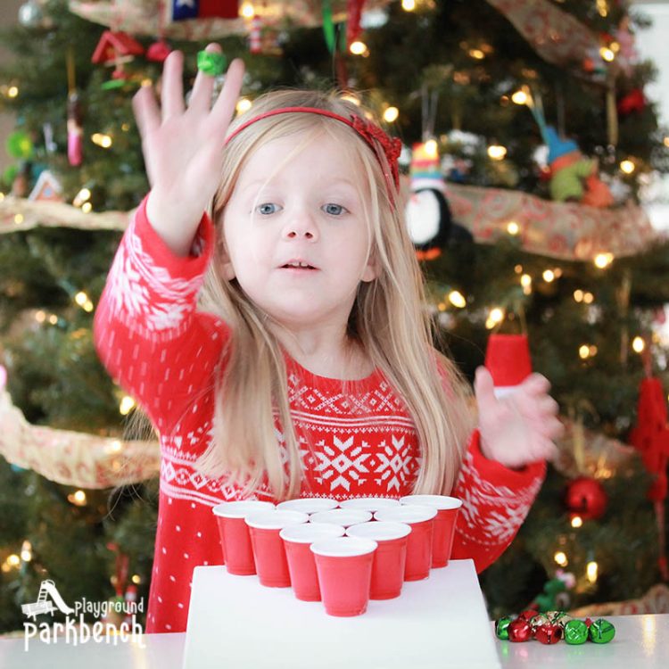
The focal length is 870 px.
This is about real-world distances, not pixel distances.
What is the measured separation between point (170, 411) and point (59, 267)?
1.44 meters

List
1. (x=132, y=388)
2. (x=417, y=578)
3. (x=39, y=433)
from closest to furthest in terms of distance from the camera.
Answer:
(x=417, y=578), (x=132, y=388), (x=39, y=433)

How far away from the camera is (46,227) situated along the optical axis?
91.0 inches

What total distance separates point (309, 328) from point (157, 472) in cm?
104

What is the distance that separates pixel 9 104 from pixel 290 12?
858mm

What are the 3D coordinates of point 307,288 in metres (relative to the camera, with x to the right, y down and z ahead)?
(-0.03, -0.05, 0.94)

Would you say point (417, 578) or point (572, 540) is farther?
point (572, 540)

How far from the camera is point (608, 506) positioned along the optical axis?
7.59 ft

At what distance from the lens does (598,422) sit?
93.5 inches

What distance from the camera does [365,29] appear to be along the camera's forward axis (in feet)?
7.38

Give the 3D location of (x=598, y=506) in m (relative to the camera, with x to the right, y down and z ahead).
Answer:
(0.66, 0.43, 2.19)

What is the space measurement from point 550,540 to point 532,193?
3.09 ft

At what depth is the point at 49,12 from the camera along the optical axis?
225 centimetres

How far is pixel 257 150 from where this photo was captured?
100 cm

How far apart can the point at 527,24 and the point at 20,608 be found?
2001 millimetres

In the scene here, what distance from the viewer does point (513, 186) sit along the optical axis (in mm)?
2322

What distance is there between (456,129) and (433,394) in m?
1.31

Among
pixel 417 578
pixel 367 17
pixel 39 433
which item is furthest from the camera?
pixel 367 17

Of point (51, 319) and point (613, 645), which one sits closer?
point (613, 645)

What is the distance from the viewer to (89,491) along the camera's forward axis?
2275 mm

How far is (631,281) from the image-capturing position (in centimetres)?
237

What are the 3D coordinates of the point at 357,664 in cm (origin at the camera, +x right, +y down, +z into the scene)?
(1, 21, 57)

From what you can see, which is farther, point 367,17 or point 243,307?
point 367,17
